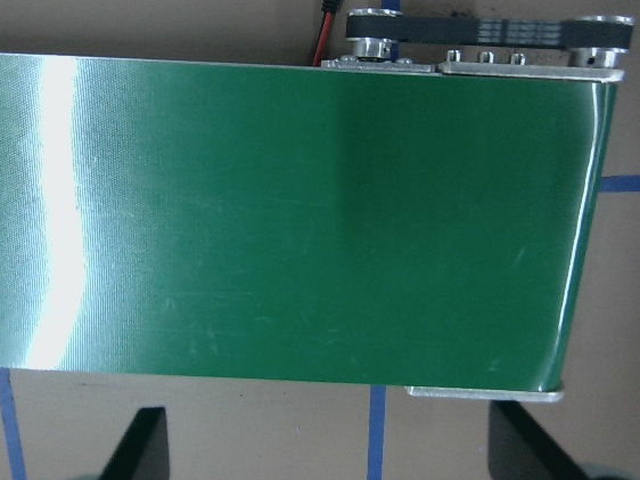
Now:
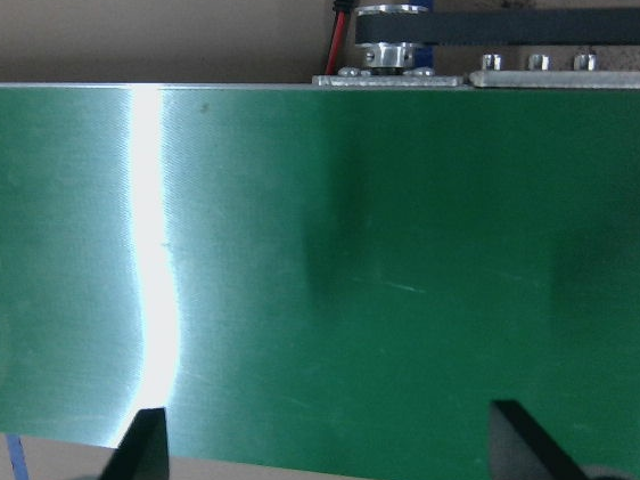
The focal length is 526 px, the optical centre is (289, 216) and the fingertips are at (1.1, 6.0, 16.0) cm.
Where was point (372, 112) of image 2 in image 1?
[369, 90]
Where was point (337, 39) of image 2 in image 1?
[324, 33]
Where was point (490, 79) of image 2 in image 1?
[455, 68]
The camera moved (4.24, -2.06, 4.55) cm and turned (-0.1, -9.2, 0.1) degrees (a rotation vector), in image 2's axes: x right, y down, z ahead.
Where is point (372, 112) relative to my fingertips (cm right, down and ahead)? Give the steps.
Match in image 1: (369, 90)
Lens distortion: small
With the camera's turn undone = (369, 90) rotated by (0.1, 9.2, -0.1) degrees = (458, 84)
Disparity in x = 458 − 372 = 86 px
Pixels from centre = 458 − 289 = 169 px
Depth = (focal length × move right − pixels from centre × move ahead) / disparity = (526 × 4.24 − 169 × 4.55) / 86 = (2230.24 − 768.95) / 86 = 1461.29 / 86 = 17.0 cm
Right of the camera = (x − centre x) × depth / focal length = (372 − 289) × 17.0 / 526 = 2.7 cm
Down from the camera = (y − centre y) × depth / focal length = (112 − 216) × 17.0 / 526 = -3.4 cm
Offset = (right, down, depth) − fingertips = (2.7, -3.4, 17.0) − (1.1, 6.0, 16.0) = (1.6, -9.4, 1.0) cm
If I closed now, would that point be between the fingertips? no
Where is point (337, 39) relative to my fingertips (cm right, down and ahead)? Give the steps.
Match in image 1: (324, 33)
Lens distortion: small
With the camera's turn undone = (324, 33) rotated by (0.1, 9.2, -0.1) degrees = (410, 27)
Disparity in x = 410 − 337 = 73 px
Pixels from centre = 410 − 289 = 121 px
Depth = (focal length × move right − pixels from centre × move ahead) / disparity = (526 × 4.24 − 121 × 4.55) / 73 = (2230.24 − 550.55) / 73 = 1679.69 / 73 = 23.0 cm
Right of the camera = (x − centre x) × depth / focal length = (337 − 289) × 23.0 / 526 = 2.1 cm
Down from the camera = (y − centre y) × depth / focal length = (39 − 216) × 23.0 / 526 = -7.7 cm
Offset = (right, down, depth) − fingertips = (2.1, -7.7, 23.0) − (1.1, 6.0, 16.0) = (1.0, -13.7, 7.0) cm
If I closed now, would that point be between the fingertips? no
